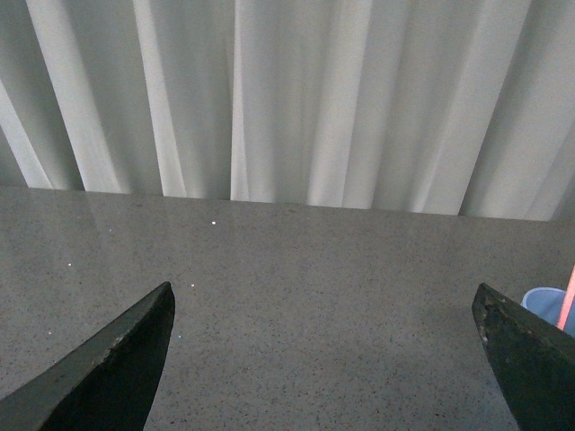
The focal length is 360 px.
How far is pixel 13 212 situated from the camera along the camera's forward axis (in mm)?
650

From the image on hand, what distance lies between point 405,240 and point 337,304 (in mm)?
200

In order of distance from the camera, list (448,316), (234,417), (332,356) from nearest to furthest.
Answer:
(234,417)
(332,356)
(448,316)

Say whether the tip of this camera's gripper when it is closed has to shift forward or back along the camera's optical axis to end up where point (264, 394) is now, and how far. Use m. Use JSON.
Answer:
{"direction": "forward", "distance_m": 0.251}

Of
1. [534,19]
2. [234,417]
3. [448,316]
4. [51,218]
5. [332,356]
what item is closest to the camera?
[234,417]

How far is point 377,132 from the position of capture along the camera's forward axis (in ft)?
1.921

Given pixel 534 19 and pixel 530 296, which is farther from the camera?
pixel 534 19

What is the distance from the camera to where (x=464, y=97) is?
53.4 centimetres

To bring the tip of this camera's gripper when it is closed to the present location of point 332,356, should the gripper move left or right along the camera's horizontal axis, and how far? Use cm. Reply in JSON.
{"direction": "right", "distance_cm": 4.2}

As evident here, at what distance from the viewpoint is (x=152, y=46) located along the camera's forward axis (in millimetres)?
517

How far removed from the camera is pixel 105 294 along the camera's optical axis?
467 millimetres

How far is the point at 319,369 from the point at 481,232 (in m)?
0.405

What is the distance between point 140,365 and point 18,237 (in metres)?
0.642

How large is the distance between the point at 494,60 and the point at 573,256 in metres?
0.327

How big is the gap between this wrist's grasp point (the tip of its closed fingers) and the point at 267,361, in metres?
0.314

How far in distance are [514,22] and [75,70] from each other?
64.3cm

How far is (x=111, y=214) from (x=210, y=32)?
0.355m

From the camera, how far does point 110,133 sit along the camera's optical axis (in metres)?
0.629

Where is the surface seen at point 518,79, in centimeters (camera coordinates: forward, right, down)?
(53.8, 35.1, -21.4)

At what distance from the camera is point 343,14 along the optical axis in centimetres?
49.2

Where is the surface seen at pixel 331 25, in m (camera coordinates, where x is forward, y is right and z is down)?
(0.513, 0.063, -0.281)

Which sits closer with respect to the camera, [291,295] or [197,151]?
[291,295]

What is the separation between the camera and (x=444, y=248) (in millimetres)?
572

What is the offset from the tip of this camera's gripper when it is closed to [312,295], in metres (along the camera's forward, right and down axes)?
(0.371, 0.024, 0.078)

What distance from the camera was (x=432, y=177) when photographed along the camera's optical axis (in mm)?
616

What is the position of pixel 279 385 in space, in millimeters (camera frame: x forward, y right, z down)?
(362, -7, 167)

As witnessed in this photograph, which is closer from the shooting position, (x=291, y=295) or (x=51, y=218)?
(x=291, y=295)
